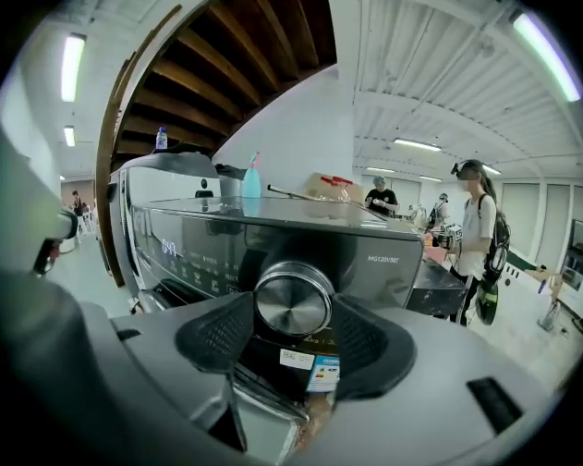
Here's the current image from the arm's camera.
The spot at (289, 269) is how far from the camera? In cm, please. Number only. -> 9.8
Estimate the distance from the camera to the spot at (390, 183). In cm, please. Number only. -> 575.2
depth from camera for the dark washing machine seen at (395, 239)
In cm, please. Number only. -> 9.1
If you measured from the camera, how much farther would the spot at (311, 158) be than the silver dial seen at (293, 298)? In cm, please. Number only. -> 143.2
Can you tell me whether the spot at (173, 205) or the spot at (389, 192) is closer to the camera? -> spot at (173, 205)
closer to camera: the spot at (168, 197) or the spot at (290, 162)? -> spot at (168, 197)
